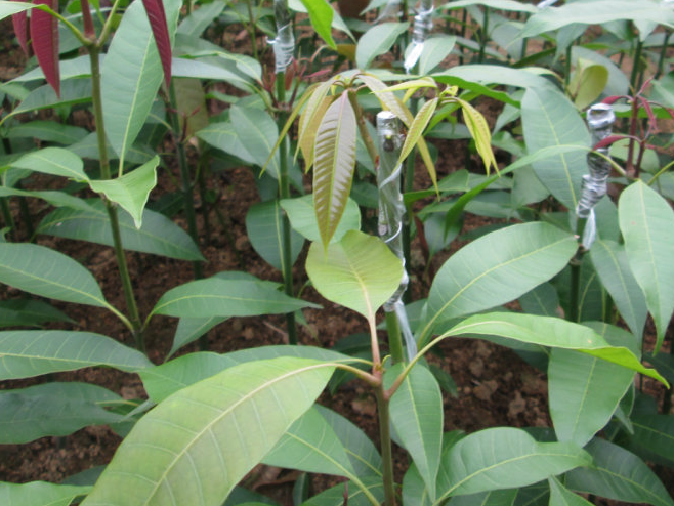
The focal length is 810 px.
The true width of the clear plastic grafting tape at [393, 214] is 13 mm.
